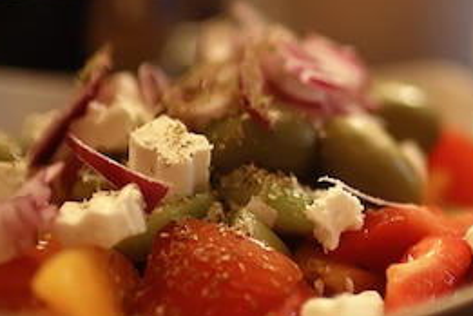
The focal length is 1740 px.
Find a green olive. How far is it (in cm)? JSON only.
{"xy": [263, 144], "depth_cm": 47.8}
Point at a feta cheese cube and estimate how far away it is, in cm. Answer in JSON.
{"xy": [102, 218], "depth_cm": 41.8}
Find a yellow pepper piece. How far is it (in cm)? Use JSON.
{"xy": [80, 287], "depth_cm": 40.3}
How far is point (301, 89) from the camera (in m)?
0.502
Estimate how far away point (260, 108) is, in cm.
48.2
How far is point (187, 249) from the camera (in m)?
0.426
